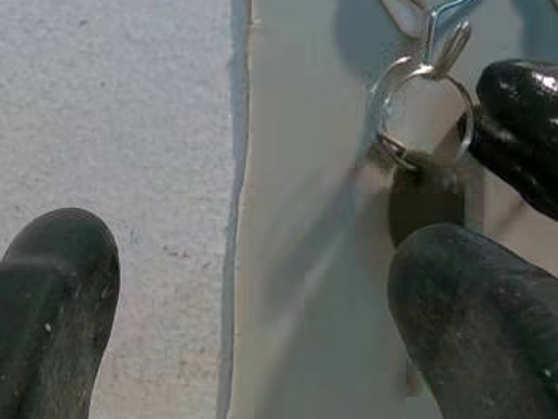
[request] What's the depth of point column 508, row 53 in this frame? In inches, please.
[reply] 8.4 inches
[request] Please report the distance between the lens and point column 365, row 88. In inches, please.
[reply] 8.0 inches
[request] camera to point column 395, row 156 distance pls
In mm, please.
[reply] 206 millimeters
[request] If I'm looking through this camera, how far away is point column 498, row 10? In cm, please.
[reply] 20.8 centimeters
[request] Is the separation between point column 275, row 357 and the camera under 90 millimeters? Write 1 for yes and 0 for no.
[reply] 0
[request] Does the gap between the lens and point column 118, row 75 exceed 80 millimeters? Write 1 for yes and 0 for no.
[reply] 1
